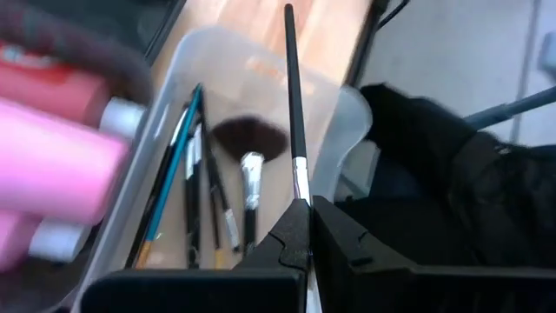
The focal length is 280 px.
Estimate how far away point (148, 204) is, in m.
0.216
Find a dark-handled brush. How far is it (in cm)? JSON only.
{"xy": [252, 139], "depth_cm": 23.8}
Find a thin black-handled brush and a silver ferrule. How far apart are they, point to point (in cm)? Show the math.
Thin black-handled brush: at (192, 207), depth ≈ 22.3 cm
Silver ferrule: at (254, 159), depth ≈ 23.9 cm
Offset across the image ≈ 6.1 cm
Depth offset = 23.9 − 22.3 = 1.6 cm
Distance = √(offset across the image² + depth offset²) = √(6.1² + 1.6²) = 6.3 cm
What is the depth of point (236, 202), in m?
0.241
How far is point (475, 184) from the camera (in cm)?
57.8
